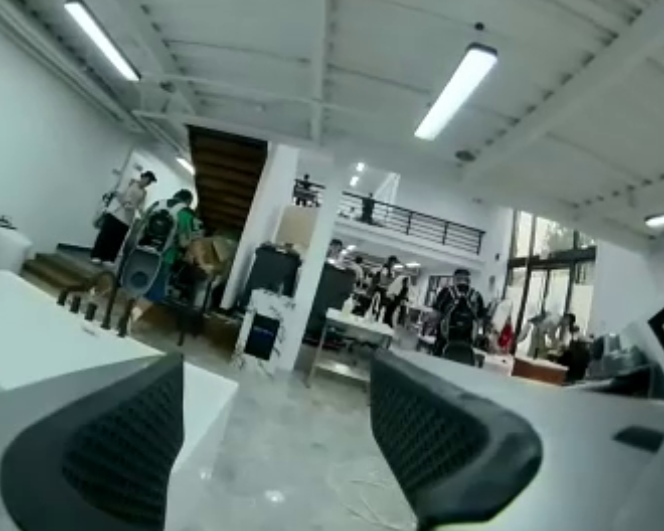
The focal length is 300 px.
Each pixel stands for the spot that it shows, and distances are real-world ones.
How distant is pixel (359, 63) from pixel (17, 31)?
3.6 m

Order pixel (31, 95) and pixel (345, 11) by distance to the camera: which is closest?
pixel (345, 11)

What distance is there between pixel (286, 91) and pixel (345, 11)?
1.4 m

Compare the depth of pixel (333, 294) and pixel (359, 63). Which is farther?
pixel (333, 294)

